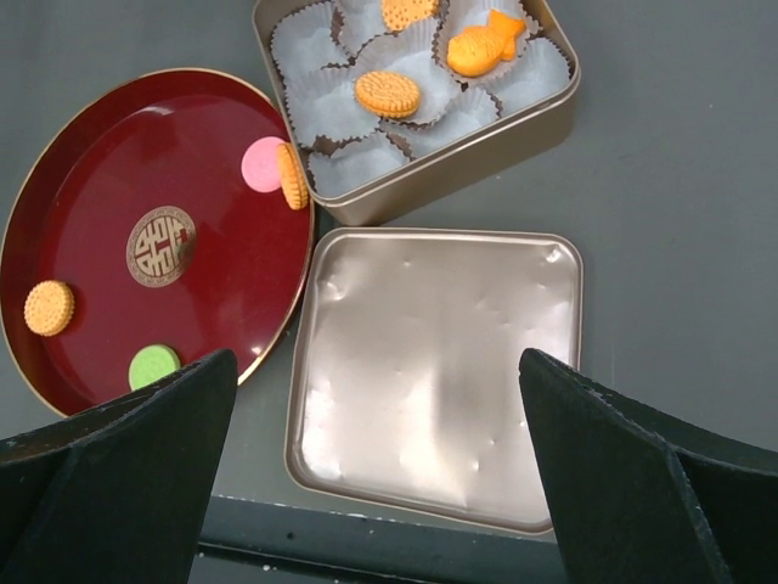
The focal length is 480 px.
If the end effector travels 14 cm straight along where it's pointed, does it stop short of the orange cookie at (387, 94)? Yep.
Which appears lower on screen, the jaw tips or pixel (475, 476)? Pixel (475, 476).
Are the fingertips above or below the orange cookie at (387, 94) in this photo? Below.
